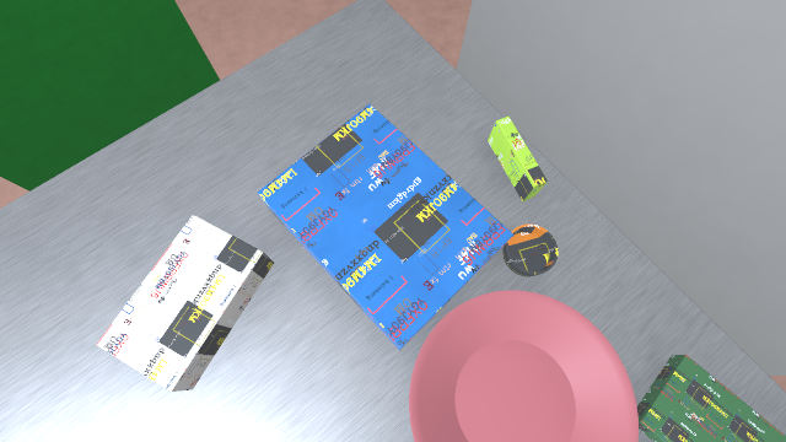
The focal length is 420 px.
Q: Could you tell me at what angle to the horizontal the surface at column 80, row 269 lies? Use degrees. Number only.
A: 0
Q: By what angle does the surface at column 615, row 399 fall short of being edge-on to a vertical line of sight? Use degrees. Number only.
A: 60
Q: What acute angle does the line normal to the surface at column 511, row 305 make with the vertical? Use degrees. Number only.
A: 31
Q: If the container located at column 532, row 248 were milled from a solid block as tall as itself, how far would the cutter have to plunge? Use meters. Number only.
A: 0.02
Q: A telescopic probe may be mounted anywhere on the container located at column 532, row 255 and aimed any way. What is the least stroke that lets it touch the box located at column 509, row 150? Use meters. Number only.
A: 0.04
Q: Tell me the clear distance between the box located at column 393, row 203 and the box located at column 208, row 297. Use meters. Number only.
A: 0.04
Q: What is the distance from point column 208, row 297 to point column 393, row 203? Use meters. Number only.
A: 0.22
